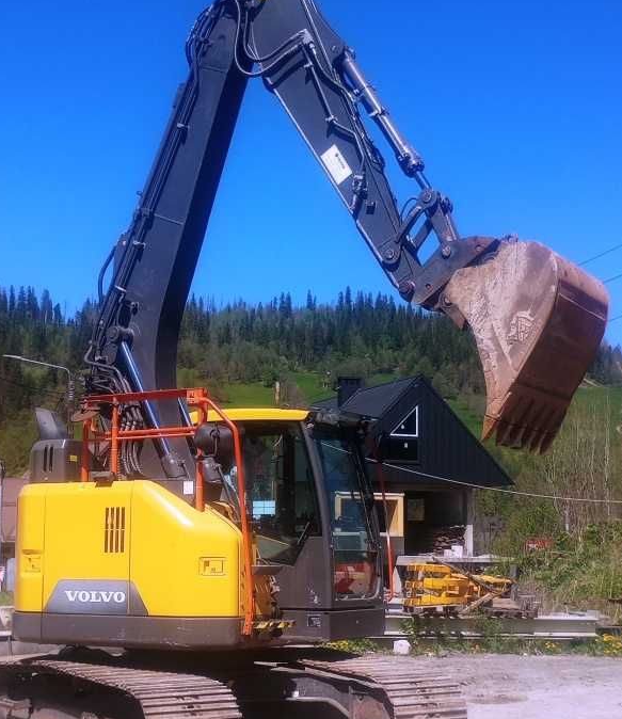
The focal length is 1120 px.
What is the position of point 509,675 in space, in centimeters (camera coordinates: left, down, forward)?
(-296, 472, 1680)

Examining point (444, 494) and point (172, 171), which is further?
point (444, 494)

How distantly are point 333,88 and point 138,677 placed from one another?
5.37m

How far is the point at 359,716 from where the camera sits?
982 cm

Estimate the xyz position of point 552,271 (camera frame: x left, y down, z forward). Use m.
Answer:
(-1.68, -0.61, 7.87)

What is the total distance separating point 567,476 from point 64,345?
147ft

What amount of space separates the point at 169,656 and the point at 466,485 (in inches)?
1228

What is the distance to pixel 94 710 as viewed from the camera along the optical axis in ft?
31.3

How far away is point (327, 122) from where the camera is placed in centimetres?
1000

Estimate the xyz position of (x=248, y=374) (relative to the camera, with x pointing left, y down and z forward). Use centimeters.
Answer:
(441, 108, 7846)

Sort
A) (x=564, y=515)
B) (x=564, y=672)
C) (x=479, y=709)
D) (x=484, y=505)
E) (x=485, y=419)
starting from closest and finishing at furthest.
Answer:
(x=485, y=419) < (x=479, y=709) < (x=564, y=672) < (x=564, y=515) < (x=484, y=505)

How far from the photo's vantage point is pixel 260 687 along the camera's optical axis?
34.1 ft

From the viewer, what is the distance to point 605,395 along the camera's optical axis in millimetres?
51136

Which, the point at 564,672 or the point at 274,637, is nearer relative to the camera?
the point at 274,637

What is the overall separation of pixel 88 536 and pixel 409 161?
429 cm

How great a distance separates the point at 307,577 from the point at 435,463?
31.7 m

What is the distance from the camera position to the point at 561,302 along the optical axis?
311 inches

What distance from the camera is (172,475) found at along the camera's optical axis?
10181 millimetres

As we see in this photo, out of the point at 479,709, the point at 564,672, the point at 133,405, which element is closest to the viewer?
the point at 133,405

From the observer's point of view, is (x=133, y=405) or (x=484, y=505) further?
(x=484, y=505)

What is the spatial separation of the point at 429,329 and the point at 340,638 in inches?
2683

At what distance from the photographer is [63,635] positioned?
1000 cm

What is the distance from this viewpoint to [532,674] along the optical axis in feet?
55.9
